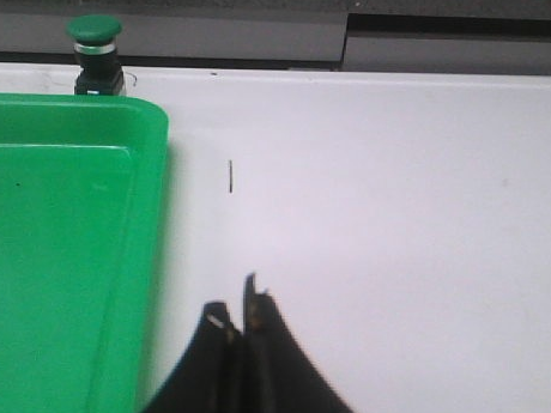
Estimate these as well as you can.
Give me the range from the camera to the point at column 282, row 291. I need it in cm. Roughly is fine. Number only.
32
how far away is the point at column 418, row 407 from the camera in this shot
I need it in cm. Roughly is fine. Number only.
27
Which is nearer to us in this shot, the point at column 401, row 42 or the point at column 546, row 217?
point at column 546, row 217
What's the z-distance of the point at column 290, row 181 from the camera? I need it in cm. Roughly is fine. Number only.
40
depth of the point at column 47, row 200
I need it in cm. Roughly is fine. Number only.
35
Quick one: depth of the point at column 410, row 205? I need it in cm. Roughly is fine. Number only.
39
